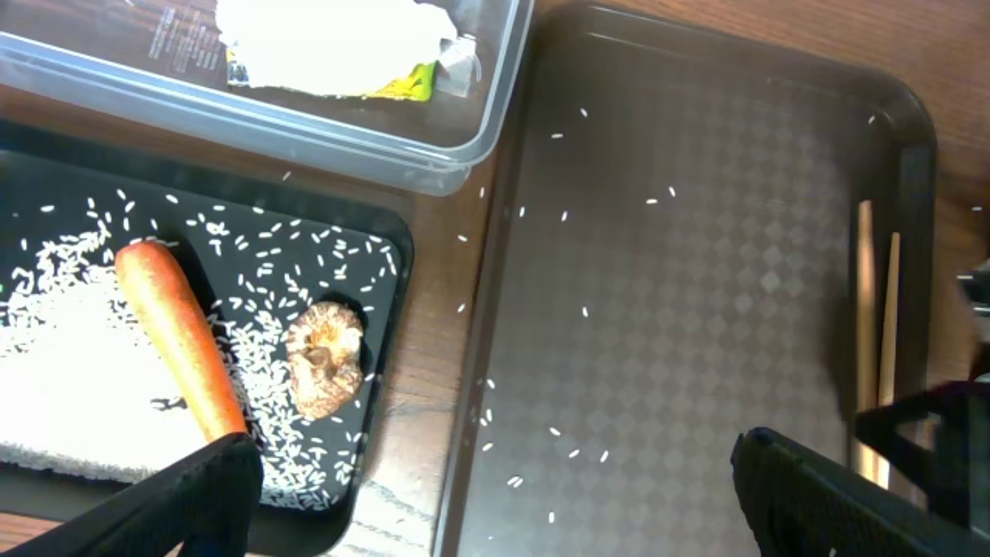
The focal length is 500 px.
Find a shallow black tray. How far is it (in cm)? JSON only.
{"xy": [709, 141], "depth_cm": 34.1}
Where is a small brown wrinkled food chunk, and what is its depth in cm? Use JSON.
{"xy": [325, 331], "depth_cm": 28.2}
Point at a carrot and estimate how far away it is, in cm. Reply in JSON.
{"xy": [152, 280], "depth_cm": 26.6}
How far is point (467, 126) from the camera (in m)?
0.320
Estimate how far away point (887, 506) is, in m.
0.064
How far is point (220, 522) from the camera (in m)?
0.082
